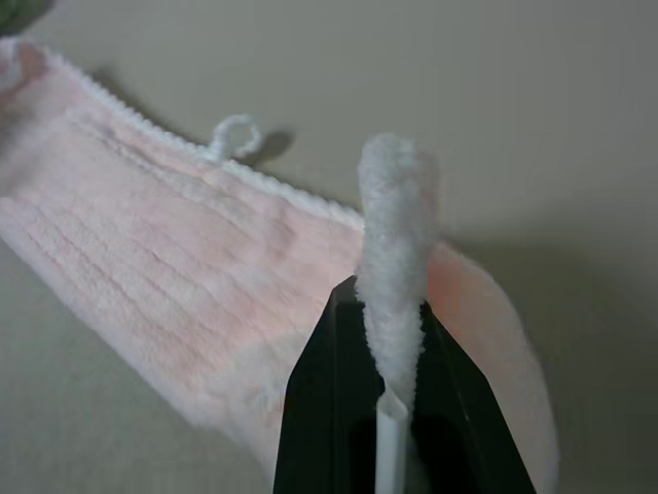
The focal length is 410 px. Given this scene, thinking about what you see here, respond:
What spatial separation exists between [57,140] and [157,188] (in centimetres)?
10.1

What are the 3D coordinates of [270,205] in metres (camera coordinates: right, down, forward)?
(-0.025, -0.021, 0.199)

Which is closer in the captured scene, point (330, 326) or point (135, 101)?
point (330, 326)

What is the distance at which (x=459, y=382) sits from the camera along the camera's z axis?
6.1 cm

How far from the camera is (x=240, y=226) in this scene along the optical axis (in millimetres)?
198

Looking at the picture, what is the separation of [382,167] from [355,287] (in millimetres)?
22

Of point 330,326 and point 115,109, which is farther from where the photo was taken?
point 115,109

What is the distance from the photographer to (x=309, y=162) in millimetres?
208

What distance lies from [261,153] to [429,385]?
0.18 meters

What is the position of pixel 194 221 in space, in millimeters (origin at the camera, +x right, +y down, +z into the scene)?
(-65, -13, 207)

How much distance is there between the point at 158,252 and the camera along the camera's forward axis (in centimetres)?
20.4

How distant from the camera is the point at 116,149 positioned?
0.807 feet

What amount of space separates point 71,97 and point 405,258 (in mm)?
302

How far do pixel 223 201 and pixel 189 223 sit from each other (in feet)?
0.07

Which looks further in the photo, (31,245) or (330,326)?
(31,245)

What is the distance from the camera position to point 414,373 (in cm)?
6.2

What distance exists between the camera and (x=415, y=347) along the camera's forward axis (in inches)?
2.48

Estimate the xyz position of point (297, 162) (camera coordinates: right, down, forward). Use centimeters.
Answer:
(-1.3, -4.4, 20.9)

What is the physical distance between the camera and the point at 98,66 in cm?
28.0

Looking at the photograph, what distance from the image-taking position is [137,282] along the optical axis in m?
0.20

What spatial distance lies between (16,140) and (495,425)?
13.05 inches
